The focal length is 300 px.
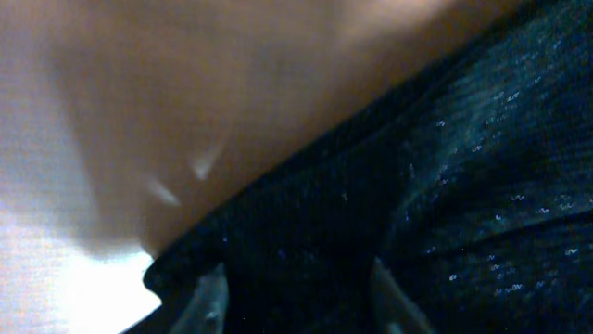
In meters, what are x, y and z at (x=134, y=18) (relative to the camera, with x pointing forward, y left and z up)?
(0.077, 0.042, 0.039)

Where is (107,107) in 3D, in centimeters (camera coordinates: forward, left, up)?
(8.1, 5.2, 1.6)

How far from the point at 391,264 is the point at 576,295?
3.81 inches

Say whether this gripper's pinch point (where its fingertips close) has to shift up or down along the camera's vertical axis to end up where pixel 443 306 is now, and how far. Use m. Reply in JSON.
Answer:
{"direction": "down", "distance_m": 0.025}

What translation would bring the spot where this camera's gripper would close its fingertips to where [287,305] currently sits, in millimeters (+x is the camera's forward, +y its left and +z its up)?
(12, 3, -16)

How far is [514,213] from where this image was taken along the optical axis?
128 mm

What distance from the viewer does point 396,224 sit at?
4.51 inches

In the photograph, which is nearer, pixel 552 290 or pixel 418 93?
pixel 418 93

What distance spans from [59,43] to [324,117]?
76 millimetres

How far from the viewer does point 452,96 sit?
0.110m

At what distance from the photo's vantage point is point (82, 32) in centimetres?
7.4

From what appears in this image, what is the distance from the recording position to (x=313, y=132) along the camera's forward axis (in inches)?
4.13

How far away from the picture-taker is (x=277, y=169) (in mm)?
103

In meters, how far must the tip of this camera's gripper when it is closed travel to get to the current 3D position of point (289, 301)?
0.019

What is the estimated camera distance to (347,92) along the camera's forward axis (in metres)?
0.105

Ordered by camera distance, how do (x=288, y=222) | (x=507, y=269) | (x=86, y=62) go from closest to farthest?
(x=86, y=62) → (x=288, y=222) → (x=507, y=269)

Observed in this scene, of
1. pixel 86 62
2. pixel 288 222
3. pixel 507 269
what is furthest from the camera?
pixel 507 269

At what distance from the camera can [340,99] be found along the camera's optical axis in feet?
0.343

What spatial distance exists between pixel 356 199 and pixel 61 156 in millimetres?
91

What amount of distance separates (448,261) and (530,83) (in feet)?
0.256

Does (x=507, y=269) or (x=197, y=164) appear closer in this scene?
(x=197, y=164)

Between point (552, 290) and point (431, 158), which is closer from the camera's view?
point (431, 158)

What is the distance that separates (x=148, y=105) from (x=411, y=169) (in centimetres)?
9.0

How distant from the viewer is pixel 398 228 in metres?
0.116

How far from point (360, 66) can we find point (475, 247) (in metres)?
0.091

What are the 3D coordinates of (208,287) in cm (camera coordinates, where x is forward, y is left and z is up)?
(7.8, 2.3, -3.1)

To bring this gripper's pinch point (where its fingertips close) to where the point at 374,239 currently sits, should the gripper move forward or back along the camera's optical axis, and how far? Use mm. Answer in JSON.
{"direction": "forward", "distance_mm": 18}
